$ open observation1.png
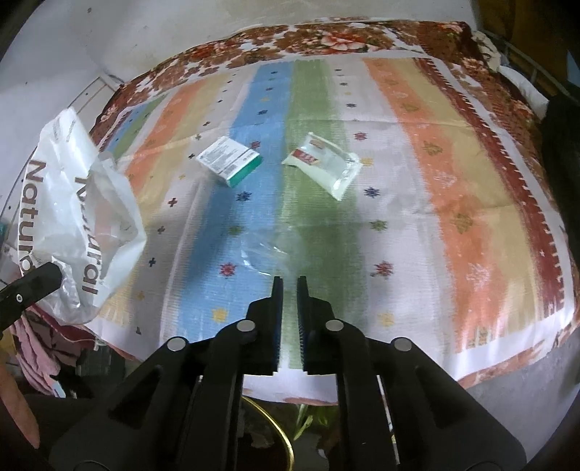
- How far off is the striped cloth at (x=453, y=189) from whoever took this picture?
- about 273 millimetres
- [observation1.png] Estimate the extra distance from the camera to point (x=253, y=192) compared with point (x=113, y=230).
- about 227 millimetres
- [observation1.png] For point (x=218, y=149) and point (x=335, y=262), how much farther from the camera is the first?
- about 107 millimetres
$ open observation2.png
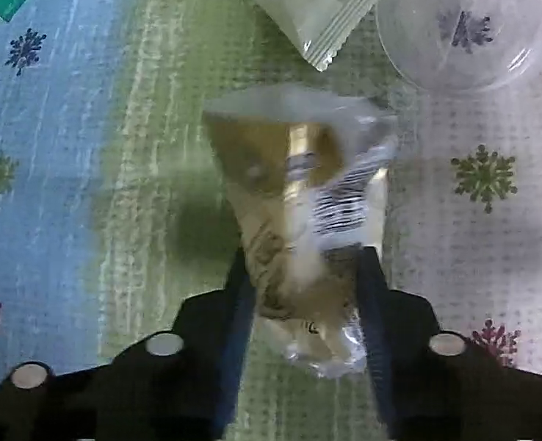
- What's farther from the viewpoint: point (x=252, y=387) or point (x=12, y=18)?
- point (x=12, y=18)
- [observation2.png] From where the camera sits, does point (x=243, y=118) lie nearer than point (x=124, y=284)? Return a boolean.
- true
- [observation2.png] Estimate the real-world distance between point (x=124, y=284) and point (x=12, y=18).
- about 142 millimetres
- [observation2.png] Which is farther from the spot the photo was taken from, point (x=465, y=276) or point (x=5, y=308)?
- point (x=5, y=308)
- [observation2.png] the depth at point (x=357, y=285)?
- about 104 millimetres
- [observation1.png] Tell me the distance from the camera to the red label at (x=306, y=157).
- about 318 millimetres
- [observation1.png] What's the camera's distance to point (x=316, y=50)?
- about 616 millimetres
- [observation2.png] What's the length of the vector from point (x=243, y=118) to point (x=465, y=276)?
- about 88 millimetres
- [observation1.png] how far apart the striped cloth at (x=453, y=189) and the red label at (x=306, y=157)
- about 237 millimetres
